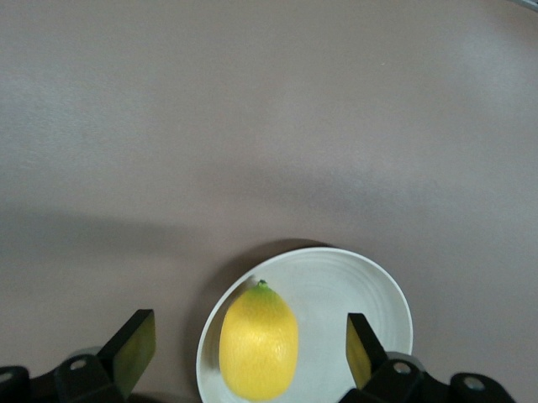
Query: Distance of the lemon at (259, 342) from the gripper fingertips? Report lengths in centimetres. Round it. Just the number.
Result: 8
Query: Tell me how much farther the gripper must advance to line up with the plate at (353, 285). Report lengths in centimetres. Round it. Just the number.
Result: 13
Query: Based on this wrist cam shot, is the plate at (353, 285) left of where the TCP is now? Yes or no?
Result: No.
